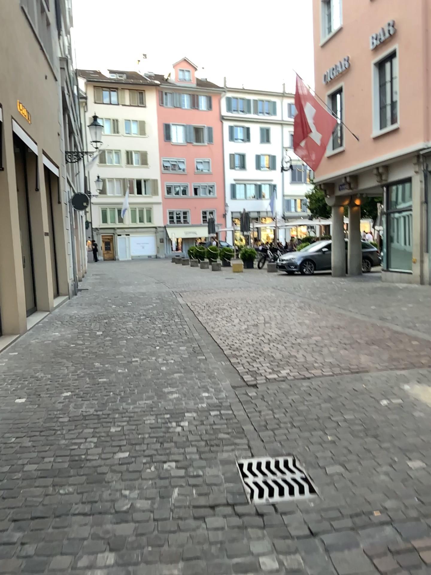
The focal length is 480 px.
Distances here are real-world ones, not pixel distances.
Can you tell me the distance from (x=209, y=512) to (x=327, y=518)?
22.8 inches

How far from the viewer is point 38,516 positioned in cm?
234

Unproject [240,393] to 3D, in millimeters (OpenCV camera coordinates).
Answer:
(230, 1003, 4293)

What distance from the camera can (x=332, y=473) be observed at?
2762mm

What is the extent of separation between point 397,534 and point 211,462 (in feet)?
3.83

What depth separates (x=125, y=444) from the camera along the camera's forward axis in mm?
3213

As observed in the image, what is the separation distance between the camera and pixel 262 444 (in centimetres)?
321

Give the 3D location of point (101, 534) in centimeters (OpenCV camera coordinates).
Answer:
(-52, 116, 219)

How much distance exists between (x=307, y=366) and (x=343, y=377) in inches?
18.8

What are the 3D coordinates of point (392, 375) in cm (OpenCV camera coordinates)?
(167, 88, 450)

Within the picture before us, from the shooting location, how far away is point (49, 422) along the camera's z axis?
3.64m

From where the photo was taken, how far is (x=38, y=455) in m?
3.03

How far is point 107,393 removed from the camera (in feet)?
14.2

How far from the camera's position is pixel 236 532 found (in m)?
2.21

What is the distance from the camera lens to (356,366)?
4848 millimetres

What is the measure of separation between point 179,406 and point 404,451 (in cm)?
178
